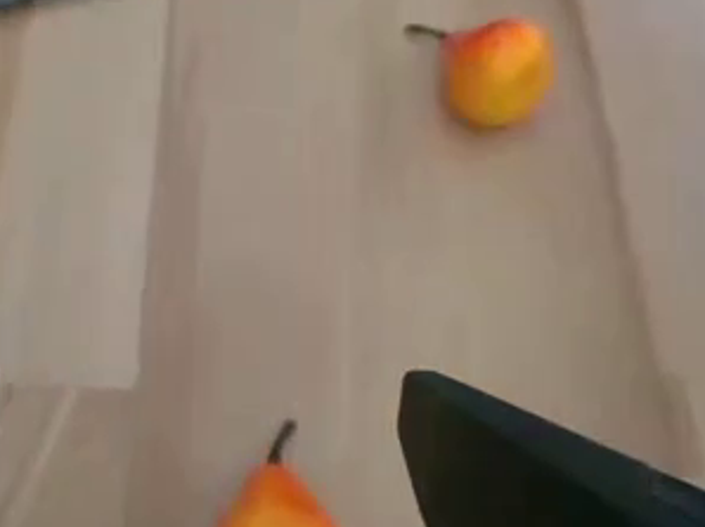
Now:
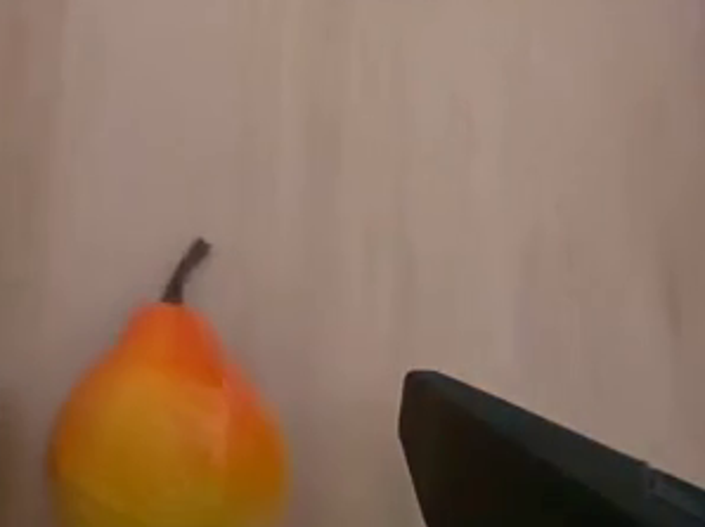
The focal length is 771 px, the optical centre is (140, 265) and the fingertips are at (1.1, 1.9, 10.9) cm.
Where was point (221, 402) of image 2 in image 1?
[312, 524]
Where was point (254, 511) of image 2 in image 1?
out of view
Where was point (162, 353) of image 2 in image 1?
[270, 495]
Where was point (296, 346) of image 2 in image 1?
[356, 494]
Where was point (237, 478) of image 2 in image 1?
out of view
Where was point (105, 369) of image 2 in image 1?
[235, 511]
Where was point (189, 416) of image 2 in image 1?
out of view
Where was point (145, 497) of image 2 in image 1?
out of view
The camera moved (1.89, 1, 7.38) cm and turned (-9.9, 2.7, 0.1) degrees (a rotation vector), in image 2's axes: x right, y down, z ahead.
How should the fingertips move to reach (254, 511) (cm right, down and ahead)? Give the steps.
Same point in image 1: out of view, so can't triangulate
Depth by eye ≈ 9.6 cm
Right of the camera = (x - centre x) · depth / focal length = (254 - 140) · 9.6 / 771 = 1.4 cm
Down from the camera = (y - centre y) · depth / focal length = (511 - 265) · 9.6 / 771 = 3.1 cm
From the fingertips = (right, down, depth) - fingertips = (1.4, 3.1, 9.6) - (1.1, 1.9, 10.9) = (0.3, 1.2, -1.3) cm
Between the fingers? yes
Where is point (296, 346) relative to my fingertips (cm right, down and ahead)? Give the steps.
Same point in image 1: (356, 494)
Lens distortion: small
Without the rotation = (356, 494) rotated by (9.9, -2.7, -0.1) degrees = (311, 353)
Shift in x = 311 - 296 = 15 px
Pixels from centre = 311 - 140 = 171 px
Depth = (focal length · move right - pixels from centre · move ahead) / shift = (771 · 1.89 - 171 · 7.38) / 15 = (1457.19 - 1261.98) / 15 = 195.21 / 15 = 13.0 cm
Right of the camera = (x - centre x) · depth / focal length = (296 - 140) · 13.0 / 771 = 2.6 cm
Down from the camera = (y - centre y) · depth / focal length = (346 - 265) · 13.0 / 771 = 1.4 cm
From the fingertips = (right, down, depth) - fingertips = (2.6, 1.4, 13.0) - (1.1, 1.9, 10.9) = (1.5, -0.5, 2.1) cm
Between the fingers? no
